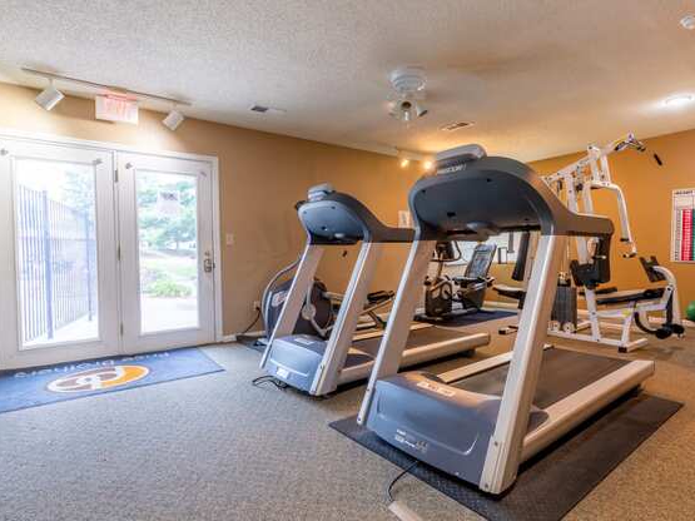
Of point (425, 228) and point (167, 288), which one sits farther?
point (167, 288)

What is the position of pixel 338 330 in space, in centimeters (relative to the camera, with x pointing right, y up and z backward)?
(-6, -49, -282)

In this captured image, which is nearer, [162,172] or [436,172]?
[436,172]

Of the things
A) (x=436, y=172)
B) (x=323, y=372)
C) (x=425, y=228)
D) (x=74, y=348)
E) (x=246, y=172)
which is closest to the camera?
(x=436, y=172)

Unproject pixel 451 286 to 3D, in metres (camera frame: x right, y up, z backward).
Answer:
(1.55, -0.38, -5.86)

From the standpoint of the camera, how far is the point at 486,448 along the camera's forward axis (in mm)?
1654

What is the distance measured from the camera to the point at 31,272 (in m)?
3.73

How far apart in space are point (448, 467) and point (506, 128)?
4.27 meters

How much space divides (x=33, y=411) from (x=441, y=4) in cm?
371

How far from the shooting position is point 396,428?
6.56 ft

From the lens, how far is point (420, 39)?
280 cm

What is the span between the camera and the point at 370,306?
5.01 m

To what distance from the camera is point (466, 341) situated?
3716 millimetres

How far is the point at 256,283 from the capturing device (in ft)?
16.1

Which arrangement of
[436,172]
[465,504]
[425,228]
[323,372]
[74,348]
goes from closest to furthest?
[465,504] → [436,172] → [425,228] → [323,372] → [74,348]

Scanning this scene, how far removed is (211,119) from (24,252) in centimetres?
219

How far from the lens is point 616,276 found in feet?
18.3

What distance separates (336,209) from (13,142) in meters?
2.99

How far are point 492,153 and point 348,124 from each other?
254cm

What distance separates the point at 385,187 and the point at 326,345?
3.67 metres

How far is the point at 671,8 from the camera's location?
2372 mm

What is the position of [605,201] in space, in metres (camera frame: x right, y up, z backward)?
(3.83, 0.88, -5.76)

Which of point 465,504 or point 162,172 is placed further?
point 162,172
